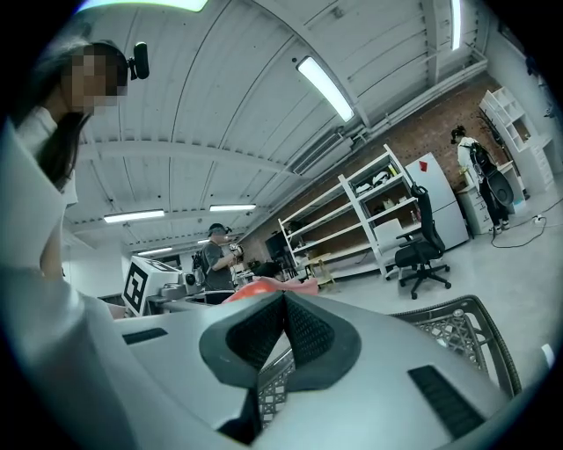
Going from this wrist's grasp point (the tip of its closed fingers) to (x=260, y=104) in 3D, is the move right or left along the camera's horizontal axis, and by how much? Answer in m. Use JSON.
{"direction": "left", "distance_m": 0.297}

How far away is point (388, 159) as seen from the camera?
190.3 cm

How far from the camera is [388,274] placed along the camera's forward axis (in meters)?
1.673

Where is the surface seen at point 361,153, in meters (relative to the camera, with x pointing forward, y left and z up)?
(2.533, -1.755, 1.645)

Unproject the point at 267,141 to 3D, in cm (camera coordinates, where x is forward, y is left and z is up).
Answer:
(211.0, 27.6, 148.9)

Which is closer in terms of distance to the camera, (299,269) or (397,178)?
(397,178)

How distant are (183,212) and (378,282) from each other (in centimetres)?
450.4

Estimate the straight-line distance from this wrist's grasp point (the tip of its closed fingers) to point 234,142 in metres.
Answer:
2.384

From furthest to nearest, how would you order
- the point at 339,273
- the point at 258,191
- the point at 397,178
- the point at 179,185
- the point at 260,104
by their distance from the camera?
1. the point at 258,191
2. the point at 339,273
3. the point at 179,185
4. the point at 397,178
5. the point at 260,104

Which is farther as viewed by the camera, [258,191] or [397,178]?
[258,191]

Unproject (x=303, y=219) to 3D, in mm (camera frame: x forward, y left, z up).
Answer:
(3816, -569, 194)

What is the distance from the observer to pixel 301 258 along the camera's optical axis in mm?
3338

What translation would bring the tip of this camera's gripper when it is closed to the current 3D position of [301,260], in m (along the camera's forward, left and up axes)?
(3.106, -0.449, -0.807)

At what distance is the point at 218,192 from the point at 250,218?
2166 millimetres

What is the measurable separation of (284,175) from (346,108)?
2.023 meters

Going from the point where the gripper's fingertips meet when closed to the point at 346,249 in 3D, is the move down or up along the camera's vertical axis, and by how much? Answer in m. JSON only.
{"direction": "down", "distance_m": 0.503}

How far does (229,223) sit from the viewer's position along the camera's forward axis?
15.702 ft

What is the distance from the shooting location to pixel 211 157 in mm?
1771

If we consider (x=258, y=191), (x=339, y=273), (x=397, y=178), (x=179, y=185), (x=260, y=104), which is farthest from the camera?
(x=258, y=191)

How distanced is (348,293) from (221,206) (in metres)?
3.125

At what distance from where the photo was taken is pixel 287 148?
243.7 centimetres

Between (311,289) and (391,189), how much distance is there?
8.051 feet

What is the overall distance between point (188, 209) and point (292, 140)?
9.787 ft

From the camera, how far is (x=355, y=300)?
1693 millimetres

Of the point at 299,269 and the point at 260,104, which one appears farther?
the point at 299,269

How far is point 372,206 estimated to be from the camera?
8.176 ft

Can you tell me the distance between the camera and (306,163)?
2.723 m
